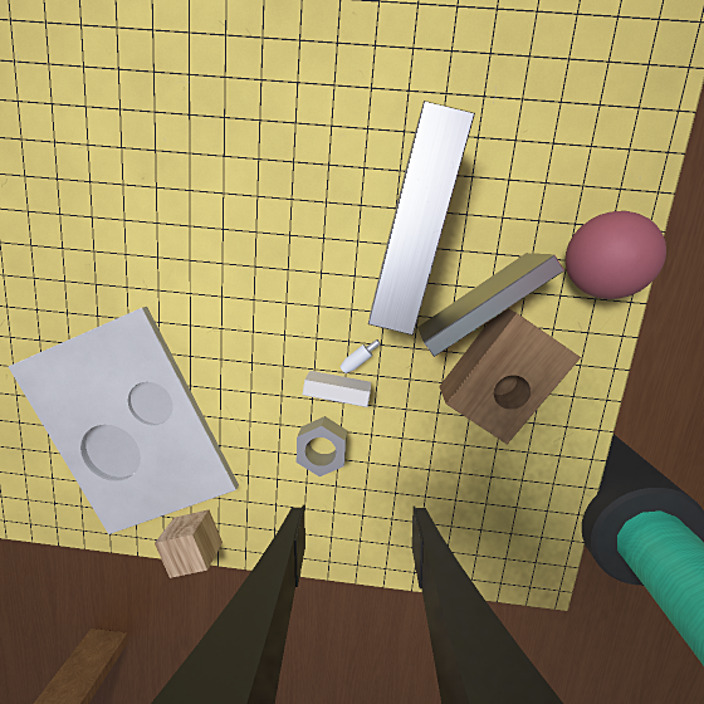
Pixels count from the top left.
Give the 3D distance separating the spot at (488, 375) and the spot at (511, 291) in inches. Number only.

2.4

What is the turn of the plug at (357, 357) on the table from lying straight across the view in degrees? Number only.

40

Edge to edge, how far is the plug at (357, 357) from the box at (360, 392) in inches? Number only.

0.2

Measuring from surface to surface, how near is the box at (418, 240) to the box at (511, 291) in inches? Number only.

0.5

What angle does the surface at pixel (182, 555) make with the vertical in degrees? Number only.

90

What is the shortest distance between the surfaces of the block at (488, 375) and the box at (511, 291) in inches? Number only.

0.4

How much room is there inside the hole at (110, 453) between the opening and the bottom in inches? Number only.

0.3

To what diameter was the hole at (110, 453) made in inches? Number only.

2.1

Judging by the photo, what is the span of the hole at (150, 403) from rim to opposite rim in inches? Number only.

1.5

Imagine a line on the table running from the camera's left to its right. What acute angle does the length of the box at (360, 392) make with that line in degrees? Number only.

10

